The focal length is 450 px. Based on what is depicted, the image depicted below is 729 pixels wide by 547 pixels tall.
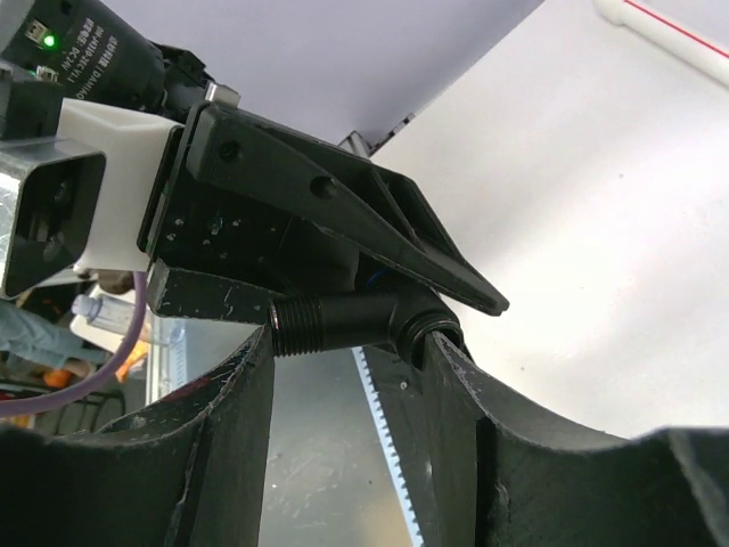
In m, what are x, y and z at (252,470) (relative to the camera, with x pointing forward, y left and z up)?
(0.098, 0.025, -0.042)

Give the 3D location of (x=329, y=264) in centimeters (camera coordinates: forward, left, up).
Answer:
(20.6, 1.6, 0.6)

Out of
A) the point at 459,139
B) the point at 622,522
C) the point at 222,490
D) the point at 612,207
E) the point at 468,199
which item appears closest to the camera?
the point at 622,522

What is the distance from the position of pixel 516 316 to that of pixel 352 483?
0.252m

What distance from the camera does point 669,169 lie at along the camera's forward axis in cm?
40.6

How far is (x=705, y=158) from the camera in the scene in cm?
39.0

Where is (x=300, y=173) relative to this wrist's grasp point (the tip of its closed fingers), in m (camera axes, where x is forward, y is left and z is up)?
(0.001, 0.018, 0.055)

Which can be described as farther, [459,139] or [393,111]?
[393,111]

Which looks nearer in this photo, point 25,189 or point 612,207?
point 25,189

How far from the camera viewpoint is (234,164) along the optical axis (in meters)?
0.142

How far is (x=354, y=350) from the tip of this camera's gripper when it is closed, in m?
0.414

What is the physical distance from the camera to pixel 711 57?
1.316ft

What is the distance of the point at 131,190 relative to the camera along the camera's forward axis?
0.507 feet

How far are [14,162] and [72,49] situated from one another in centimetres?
9.2

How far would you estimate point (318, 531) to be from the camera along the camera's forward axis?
1.602 feet

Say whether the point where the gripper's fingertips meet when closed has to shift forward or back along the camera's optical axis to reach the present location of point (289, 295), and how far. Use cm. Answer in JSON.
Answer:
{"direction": "forward", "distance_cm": 2.3}

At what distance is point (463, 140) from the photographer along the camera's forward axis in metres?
0.582

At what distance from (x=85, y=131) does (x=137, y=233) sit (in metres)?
0.040

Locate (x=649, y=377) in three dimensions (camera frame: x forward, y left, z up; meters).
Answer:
(0.354, -0.229, -0.081)

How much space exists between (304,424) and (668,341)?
403mm

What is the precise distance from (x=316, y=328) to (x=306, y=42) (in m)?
0.583

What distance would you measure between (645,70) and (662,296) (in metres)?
0.251

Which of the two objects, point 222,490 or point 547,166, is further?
point 547,166

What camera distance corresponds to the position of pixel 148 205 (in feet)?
0.523

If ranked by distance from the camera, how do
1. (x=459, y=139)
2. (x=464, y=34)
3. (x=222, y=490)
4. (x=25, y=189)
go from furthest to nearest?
(x=464, y=34) > (x=459, y=139) > (x=25, y=189) > (x=222, y=490)

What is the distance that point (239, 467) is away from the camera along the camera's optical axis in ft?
0.282

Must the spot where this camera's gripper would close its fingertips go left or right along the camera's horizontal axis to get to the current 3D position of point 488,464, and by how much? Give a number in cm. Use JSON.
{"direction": "right", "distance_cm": 2.3}
